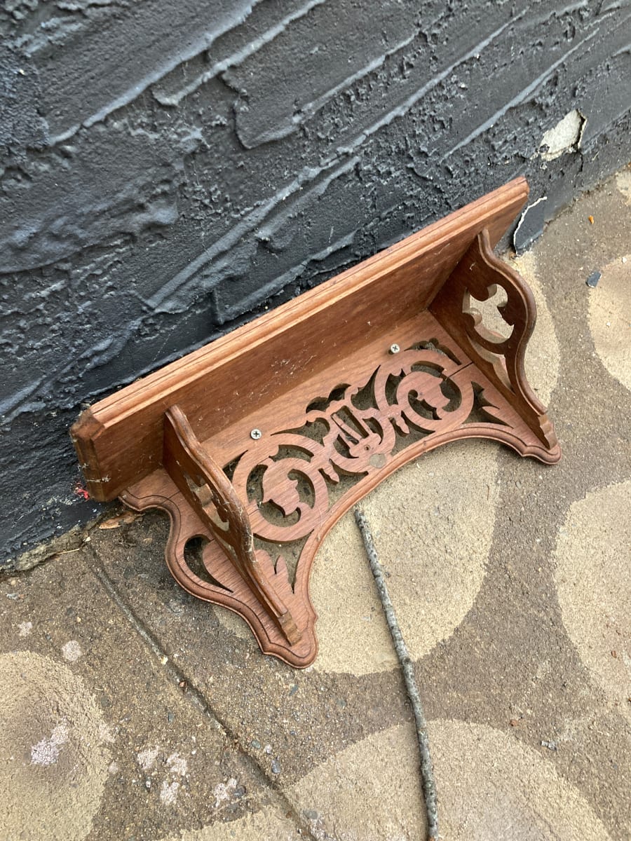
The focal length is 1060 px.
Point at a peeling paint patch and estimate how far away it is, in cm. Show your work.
Position in the image: (530, 226)
Edges: (517, 253), (543, 196)
Span in the image = √((543 - 517)² + (253 - 196)²) = 63 px
Real span ≈ 6.6 cm
Distance from the camera = focal length × real span / span in the image = 1060 × 6.6 / 63 = 111.0 cm
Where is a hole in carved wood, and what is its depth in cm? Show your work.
Position in the image: (489, 314)
Edges: (488, 286), (499, 342)
Span in the image = √((499 - 488)² + (342 - 286)²) = 57 px
Real span ≈ 5.6 cm
Distance from the camera = focal length × real span / span in the image = 1060 × 5.6 / 57 = 104.1 cm
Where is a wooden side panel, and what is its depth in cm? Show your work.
Position in the image: (280, 346)
Edges: (81, 464), (526, 195)
Span in the image = √((526 - 81)² + (464 - 195)²) = 520 px
Real span ≈ 41.1 cm
Distance from the camera = focal length × real span / span in the image = 1060 × 41.1 / 520 = 83.8 cm
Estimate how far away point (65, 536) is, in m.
0.899
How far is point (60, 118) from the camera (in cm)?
68.6
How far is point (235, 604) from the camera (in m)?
0.847
